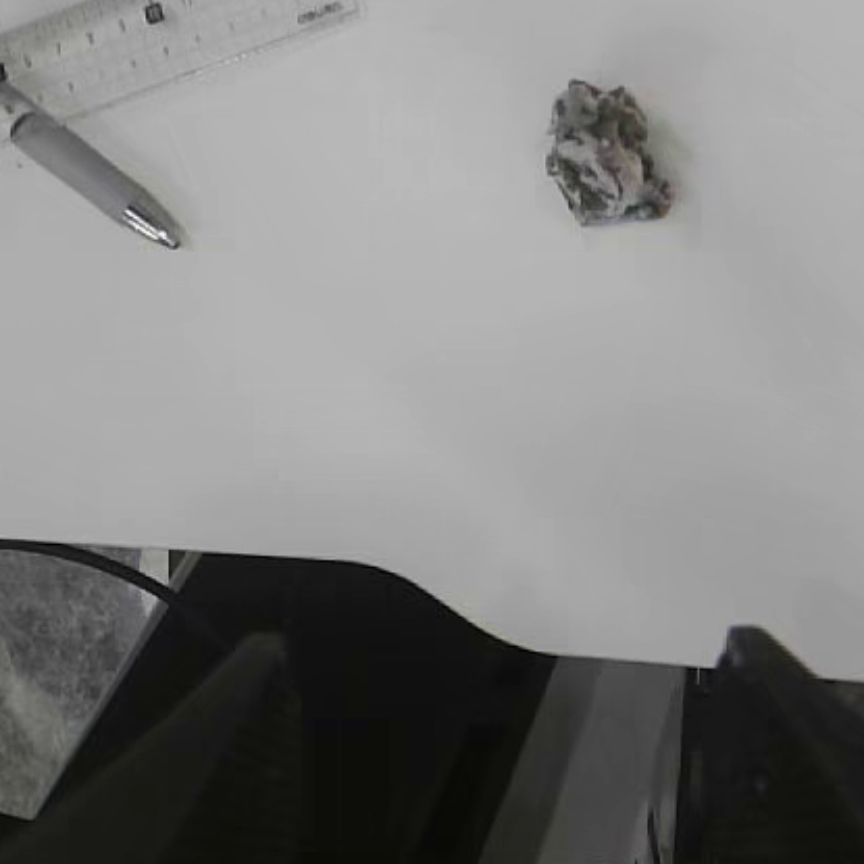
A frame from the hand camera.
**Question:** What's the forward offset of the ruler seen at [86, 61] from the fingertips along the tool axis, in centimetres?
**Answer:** About 21.3 centimetres.

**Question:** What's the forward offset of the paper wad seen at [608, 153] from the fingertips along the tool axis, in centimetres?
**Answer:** About 14.9 centimetres.

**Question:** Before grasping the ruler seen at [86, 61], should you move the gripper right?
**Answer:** No

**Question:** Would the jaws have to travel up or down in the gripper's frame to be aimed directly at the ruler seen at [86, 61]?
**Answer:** Up.

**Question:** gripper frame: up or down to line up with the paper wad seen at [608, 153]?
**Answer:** Up.

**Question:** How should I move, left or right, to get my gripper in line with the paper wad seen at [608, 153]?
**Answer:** right

